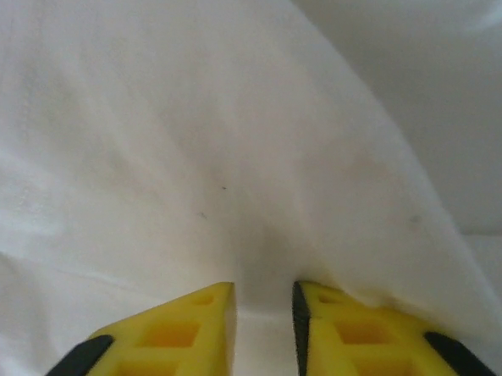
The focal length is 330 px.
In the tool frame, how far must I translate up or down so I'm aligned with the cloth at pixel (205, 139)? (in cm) up 4.5 centimeters
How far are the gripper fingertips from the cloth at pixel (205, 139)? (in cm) 4.8 centimeters
